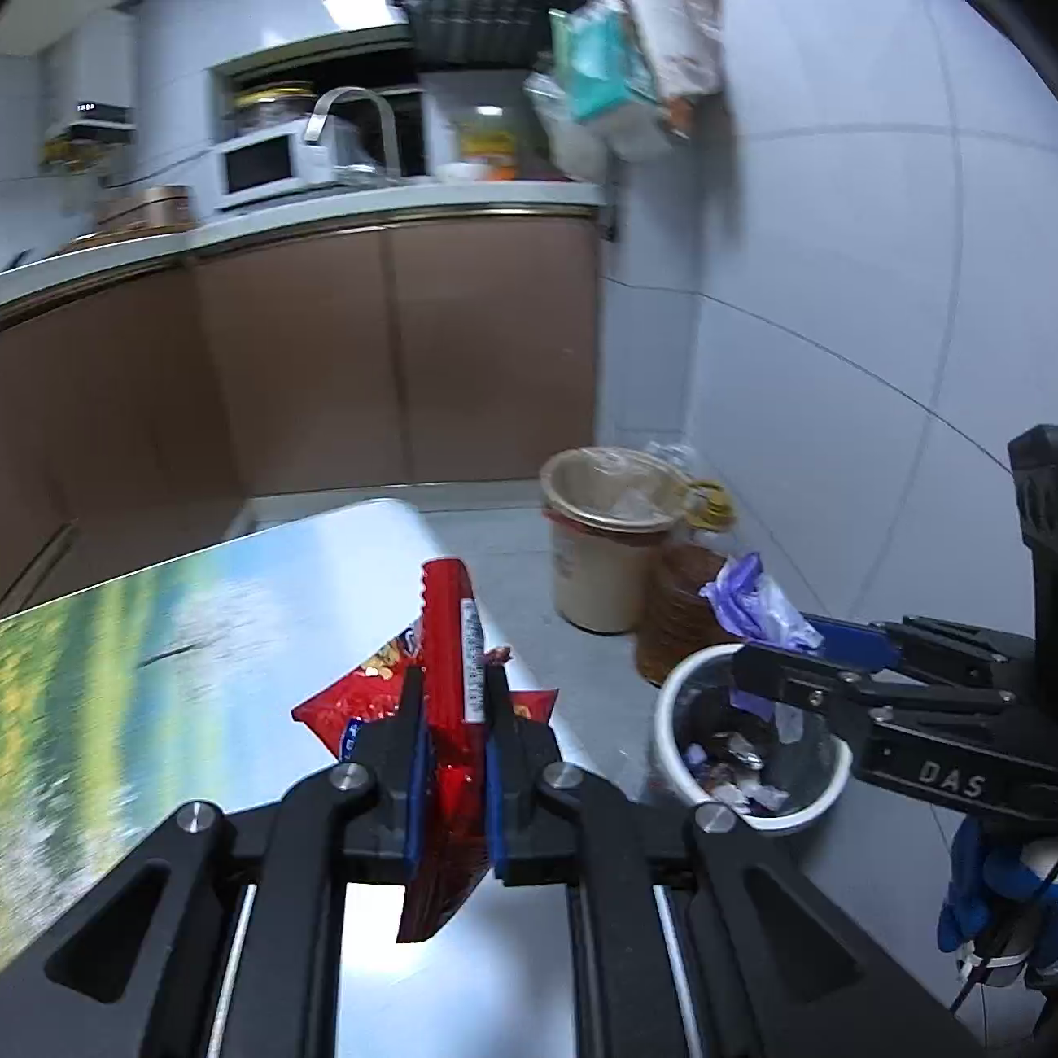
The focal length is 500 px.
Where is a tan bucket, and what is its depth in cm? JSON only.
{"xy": [632, 504], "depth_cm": 85.9}
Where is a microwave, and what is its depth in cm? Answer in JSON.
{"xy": [266, 163], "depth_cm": 112.5}
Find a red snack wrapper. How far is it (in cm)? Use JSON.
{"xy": [452, 655], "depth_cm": 10.8}
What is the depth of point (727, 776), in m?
0.547
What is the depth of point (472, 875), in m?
0.095
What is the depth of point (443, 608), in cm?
11.5
